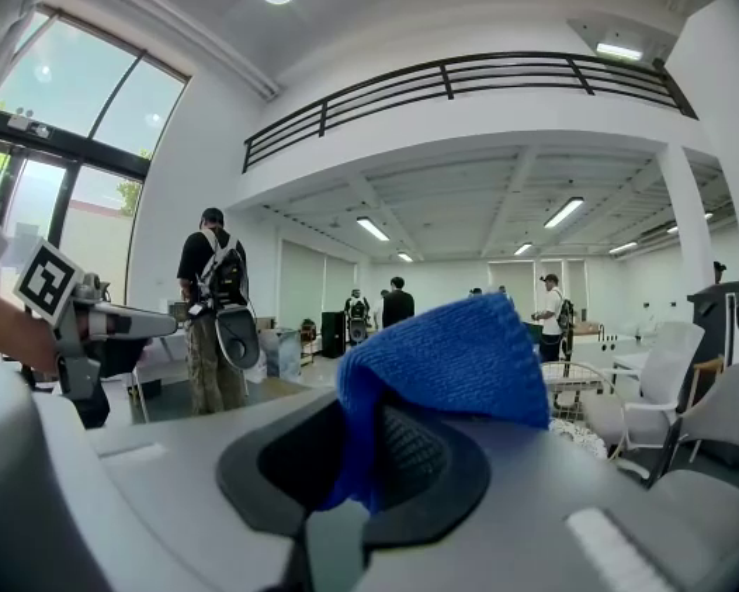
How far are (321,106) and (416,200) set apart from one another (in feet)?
6.190

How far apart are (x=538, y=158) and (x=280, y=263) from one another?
13.674 ft

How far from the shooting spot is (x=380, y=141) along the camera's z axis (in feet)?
5.500

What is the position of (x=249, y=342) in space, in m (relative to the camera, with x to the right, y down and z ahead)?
(-0.908, 0.359, 1.461)

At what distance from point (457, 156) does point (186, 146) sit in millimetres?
3495

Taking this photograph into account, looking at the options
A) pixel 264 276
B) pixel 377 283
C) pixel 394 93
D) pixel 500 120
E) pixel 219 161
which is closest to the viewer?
pixel 500 120

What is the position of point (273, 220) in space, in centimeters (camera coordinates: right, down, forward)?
(-174.0, -136.8, 348.5)

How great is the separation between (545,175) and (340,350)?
4.879 metres

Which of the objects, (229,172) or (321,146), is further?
(229,172)

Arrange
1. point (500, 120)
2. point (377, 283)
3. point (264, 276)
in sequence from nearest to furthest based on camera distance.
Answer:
point (500, 120), point (264, 276), point (377, 283)

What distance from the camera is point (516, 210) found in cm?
309.3

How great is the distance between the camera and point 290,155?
2.123 m

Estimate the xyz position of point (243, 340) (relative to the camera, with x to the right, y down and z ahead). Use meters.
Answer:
(-0.933, 0.343, 1.425)

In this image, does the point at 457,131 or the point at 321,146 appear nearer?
the point at 457,131

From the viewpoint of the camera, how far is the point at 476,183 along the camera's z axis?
247.8 centimetres

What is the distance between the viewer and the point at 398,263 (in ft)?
19.378

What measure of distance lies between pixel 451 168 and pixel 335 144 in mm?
1375

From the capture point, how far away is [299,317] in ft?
14.430

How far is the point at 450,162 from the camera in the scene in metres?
2.095

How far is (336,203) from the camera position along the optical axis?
320.2 centimetres

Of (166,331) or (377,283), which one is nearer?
(166,331)

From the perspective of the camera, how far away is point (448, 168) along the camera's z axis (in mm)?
2194

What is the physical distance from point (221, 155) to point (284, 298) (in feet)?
8.913
